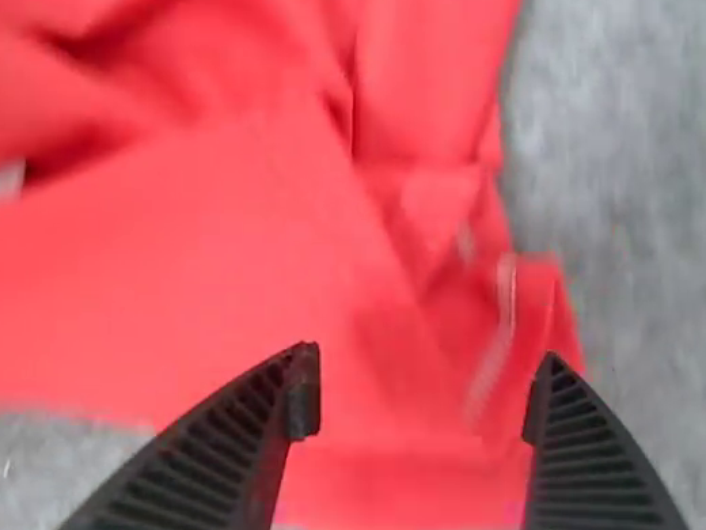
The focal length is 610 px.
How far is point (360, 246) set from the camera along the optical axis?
183 millimetres

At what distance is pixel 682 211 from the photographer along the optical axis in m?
0.19

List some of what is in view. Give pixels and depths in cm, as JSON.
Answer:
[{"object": "red shirt", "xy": [228, 208], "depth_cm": 17.9}]

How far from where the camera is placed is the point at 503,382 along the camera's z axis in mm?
196

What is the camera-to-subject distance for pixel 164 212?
17.9 centimetres

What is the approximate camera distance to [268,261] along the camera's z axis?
0.604ft

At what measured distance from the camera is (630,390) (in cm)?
20.8

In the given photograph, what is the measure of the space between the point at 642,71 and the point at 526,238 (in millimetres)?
59

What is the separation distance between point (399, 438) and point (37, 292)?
0.12m

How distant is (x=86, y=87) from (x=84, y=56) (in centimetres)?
1.1

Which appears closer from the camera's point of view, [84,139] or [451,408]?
[84,139]

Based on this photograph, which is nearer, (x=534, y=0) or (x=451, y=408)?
(x=534, y=0)

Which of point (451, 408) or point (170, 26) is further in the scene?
point (451, 408)

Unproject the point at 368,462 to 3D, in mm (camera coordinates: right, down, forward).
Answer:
(5, 66, 206)

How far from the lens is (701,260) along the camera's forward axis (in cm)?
19.7

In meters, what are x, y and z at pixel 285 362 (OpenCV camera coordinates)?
(-0.014, 0.020, 0.127)

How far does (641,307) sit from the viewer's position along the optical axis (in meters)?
0.20

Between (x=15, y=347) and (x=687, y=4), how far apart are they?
221 millimetres
